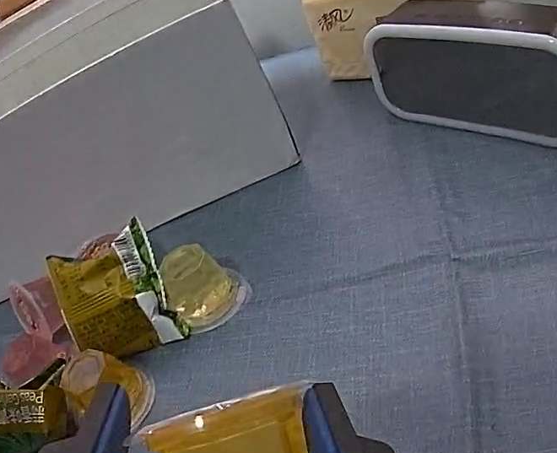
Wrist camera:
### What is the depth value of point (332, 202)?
0.302 m

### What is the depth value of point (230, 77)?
0.293 m

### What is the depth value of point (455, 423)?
0.184 m

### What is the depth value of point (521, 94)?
0.260 m

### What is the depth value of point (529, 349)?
0.195 m

